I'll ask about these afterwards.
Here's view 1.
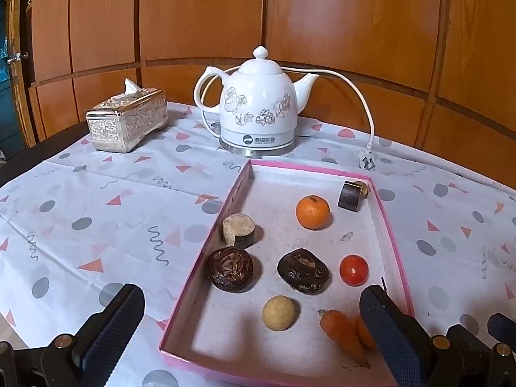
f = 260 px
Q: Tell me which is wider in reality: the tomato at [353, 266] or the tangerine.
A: the tangerine
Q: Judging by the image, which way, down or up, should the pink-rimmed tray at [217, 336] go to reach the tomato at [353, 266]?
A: up
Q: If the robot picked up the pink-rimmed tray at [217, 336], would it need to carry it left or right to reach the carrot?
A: right
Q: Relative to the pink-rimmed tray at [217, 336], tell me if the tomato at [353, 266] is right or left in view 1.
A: right
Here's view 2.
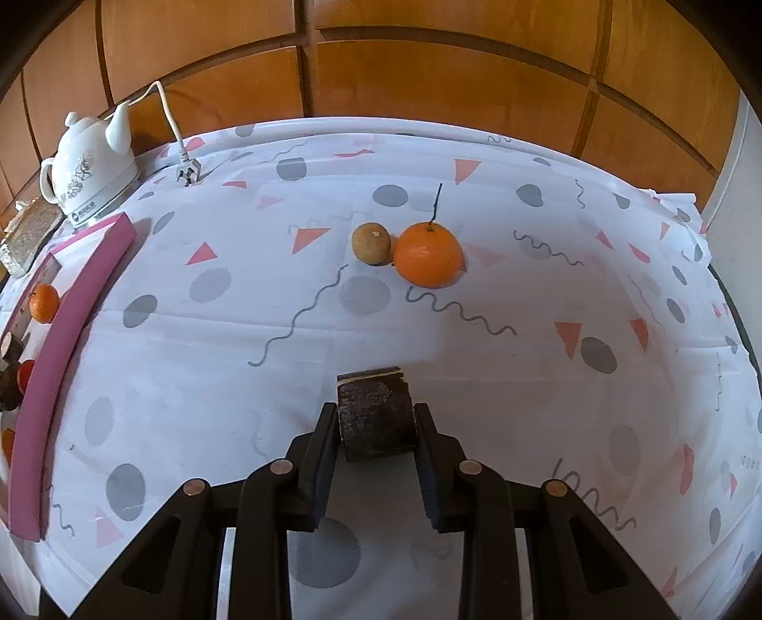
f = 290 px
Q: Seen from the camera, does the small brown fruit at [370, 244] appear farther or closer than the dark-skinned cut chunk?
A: farther
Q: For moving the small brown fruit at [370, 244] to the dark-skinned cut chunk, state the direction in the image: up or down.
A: down
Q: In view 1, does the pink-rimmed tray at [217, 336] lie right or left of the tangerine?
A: left
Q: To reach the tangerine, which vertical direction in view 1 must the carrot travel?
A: up
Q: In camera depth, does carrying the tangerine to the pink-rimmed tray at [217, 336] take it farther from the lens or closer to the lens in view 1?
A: closer
